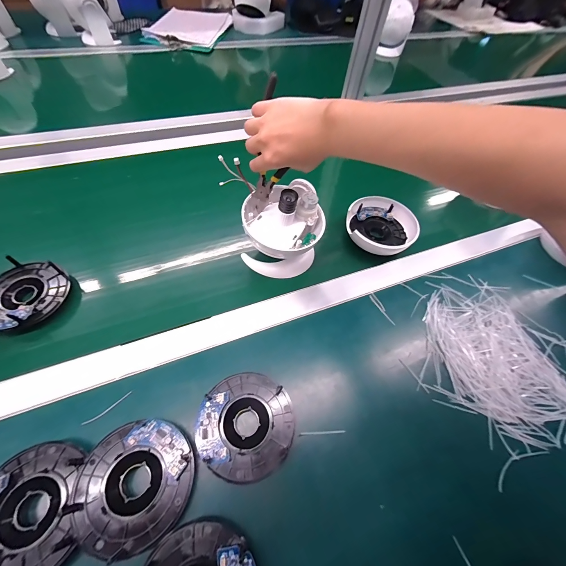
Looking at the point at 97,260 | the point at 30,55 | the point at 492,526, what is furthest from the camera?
the point at 30,55

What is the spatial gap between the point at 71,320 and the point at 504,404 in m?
0.583

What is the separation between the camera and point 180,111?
99.1 cm

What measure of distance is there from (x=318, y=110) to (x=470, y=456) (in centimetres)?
40.9

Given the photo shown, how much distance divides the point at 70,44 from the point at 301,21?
800mm

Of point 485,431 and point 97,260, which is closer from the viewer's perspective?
point 485,431

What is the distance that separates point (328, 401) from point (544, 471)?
26.2 cm

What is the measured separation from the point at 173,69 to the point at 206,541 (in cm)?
115.9

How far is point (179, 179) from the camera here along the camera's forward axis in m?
0.524

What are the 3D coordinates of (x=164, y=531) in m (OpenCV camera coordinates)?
(-0.106, 0.222, 0.231)

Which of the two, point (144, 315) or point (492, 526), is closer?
point (492, 526)

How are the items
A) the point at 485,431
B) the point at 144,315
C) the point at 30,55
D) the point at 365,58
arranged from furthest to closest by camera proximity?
the point at 30,55, the point at 365,58, the point at 144,315, the point at 485,431

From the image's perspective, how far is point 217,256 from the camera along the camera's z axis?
42.5 cm

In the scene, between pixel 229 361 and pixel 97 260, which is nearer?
pixel 229 361

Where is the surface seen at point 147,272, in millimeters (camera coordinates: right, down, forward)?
(-212, -16, 406)

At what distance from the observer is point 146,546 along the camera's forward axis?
8.85 inches

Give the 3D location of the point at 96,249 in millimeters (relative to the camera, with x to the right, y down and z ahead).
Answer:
(-344, -62, 479)

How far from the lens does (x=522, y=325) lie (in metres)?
0.386

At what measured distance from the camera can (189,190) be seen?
1.743 feet

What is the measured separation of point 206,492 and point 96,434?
0.444 ft

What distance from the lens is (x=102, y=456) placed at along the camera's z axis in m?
0.254

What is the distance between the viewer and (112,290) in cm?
39.2

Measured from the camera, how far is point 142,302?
0.412 meters
